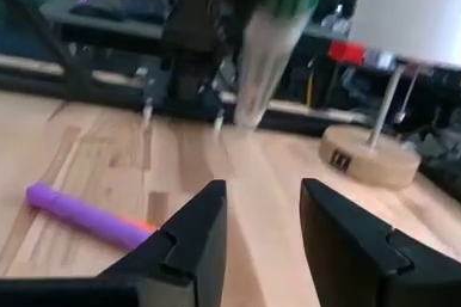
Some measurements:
Is the purple marker seen at (x=78, y=213) less than 30 centimetres away from the gripper tips or not?
Answer: Yes
